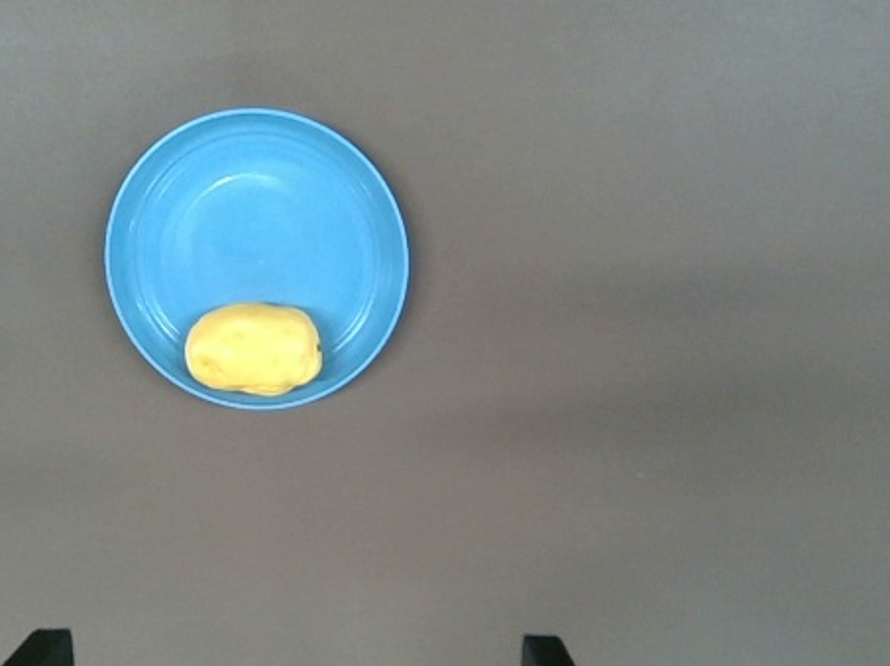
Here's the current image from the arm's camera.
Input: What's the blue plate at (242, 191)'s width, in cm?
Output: Something like 20.0 cm.
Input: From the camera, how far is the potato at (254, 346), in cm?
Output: That's 48.5 cm.
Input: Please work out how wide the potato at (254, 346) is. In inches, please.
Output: Around 2.3 in, I'd say.
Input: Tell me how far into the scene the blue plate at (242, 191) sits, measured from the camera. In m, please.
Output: 0.503 m from the camera.
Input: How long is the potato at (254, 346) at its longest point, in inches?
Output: Roughly 3.5 in at its longest.
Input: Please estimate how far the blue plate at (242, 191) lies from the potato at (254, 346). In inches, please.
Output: approx 4.1 in
